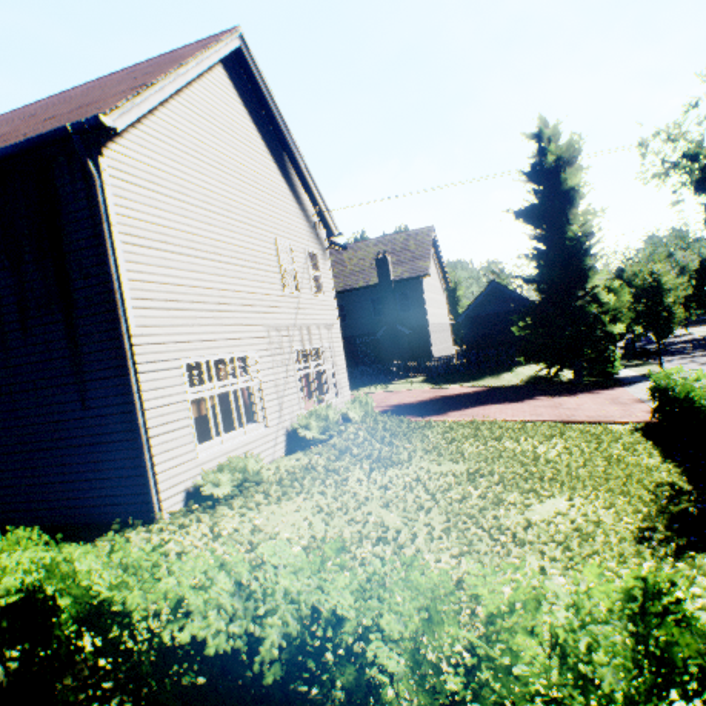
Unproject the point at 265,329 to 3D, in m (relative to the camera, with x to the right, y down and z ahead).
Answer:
(-2.30, -0.60, 13.36)

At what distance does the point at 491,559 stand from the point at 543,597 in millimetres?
3261

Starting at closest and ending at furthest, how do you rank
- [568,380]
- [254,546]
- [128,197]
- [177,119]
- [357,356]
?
[254,546]
[128,197]
[177,119]
[568,380]
[357,356]

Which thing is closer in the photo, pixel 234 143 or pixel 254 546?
pixel 254 546

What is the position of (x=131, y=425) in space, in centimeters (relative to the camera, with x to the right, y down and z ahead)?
(-396, 132, 911)

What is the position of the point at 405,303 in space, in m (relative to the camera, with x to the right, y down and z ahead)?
(3.93, -3.59, 36.25)

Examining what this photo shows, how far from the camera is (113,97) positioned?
1006cm

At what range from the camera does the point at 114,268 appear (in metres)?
8.92

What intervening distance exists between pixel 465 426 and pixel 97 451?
444 inches

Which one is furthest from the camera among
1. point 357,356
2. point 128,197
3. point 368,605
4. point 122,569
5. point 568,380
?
point 357,356

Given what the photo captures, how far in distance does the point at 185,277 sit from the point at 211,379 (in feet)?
7.41

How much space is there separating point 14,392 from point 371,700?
9.15 meters

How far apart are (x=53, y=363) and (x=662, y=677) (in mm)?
10250

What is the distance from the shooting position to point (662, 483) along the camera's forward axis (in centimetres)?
979

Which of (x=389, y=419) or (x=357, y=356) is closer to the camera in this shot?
(x=389, y=419)

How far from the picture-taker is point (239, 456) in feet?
36.3

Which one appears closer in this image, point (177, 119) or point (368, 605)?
point (368, 605)

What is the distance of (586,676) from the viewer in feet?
9.80

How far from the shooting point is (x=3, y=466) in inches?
403

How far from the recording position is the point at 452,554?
286 inches

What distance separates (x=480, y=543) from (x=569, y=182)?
74.8ft

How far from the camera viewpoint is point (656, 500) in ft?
29.0

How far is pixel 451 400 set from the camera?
75.4ft
